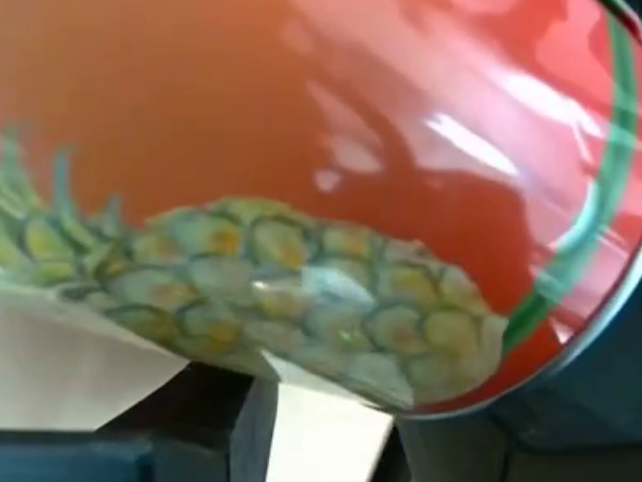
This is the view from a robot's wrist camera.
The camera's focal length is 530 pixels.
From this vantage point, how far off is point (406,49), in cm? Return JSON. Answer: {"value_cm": 5.2}
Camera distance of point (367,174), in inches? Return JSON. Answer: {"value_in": 2.2}
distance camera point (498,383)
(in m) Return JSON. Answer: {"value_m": 0.066}
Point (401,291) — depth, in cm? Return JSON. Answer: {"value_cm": 6.1}
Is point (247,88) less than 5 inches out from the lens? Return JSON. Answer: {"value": true}
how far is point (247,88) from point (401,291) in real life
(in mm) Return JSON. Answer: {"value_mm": 28}
